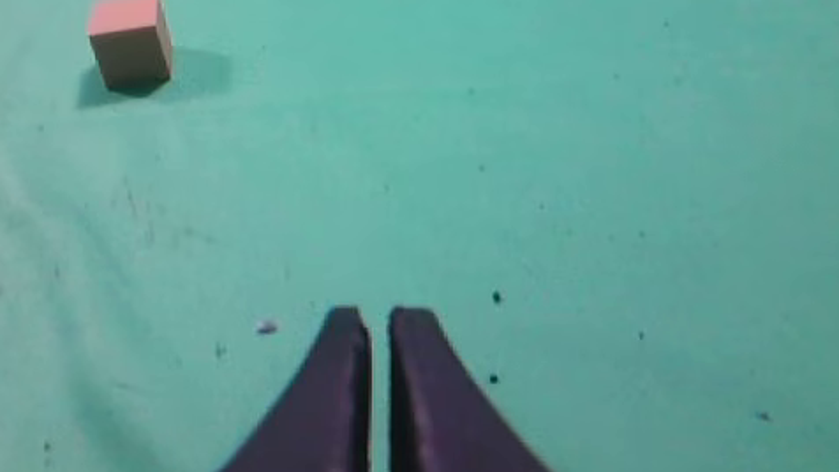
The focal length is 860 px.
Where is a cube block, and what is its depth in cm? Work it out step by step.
Location: (127, 30)
Edges: (92, 46), (168, 34)
Apparent size = √((168 - 92)² + (46 - 34)²) = 77 px
Actual size ≈ 3.4 cm
Distance from the camera = focal length · actual size / apparent size = 860 · 3.4 / 77 = 38.0 cm
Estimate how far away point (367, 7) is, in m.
0.446
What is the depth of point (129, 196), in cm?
34.8
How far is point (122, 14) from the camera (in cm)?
40.2
